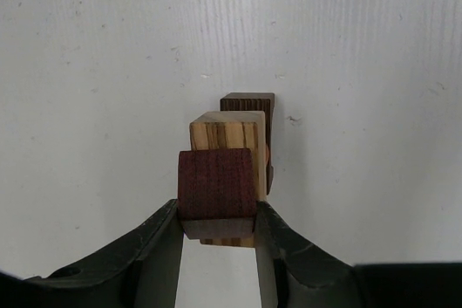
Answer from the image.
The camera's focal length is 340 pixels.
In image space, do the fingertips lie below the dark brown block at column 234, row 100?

yes

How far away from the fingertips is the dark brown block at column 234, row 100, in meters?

0.073 meters

